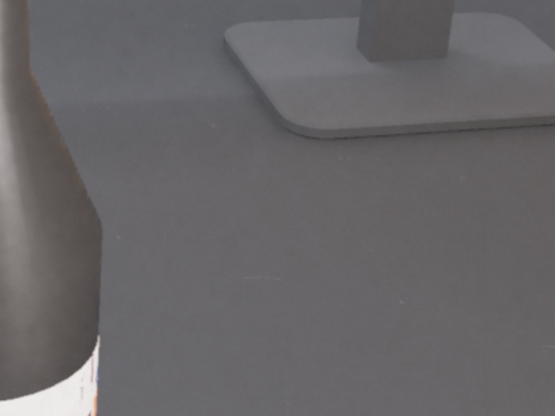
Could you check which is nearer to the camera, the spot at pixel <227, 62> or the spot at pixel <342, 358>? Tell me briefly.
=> The spot at pixel <342, 358> is in front.
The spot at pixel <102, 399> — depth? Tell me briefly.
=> Somewhere near 0.734 metres.
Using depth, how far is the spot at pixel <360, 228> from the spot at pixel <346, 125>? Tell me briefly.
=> Close to 0.112 metres.
